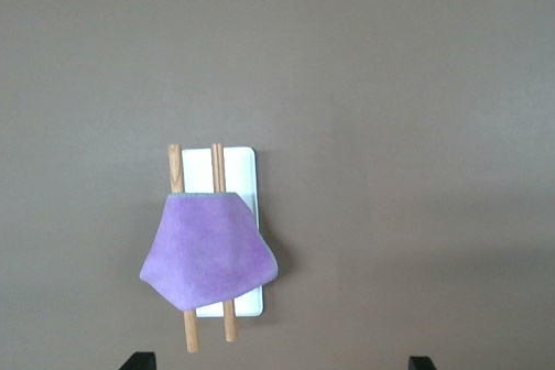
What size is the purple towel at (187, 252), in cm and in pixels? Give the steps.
Actual size ≈ 15.2 cm
Endpoints: (140, 276), (255, 220)
Size in pixels = √((255 - 140)² + (276 - 220)²) = 128 px
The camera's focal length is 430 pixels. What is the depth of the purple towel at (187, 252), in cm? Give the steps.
Depth = focal length · actual size / size in pixels = 430 · 15.2 / 128 = 51.1 cm
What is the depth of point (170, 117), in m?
0.595
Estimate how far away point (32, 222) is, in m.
0.624
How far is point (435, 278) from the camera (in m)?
0.599
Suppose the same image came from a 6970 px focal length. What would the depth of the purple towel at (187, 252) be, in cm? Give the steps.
Depth = focal length · actual size / size in pixels = 6970 · 15.2 / 128 = 827.7 cm
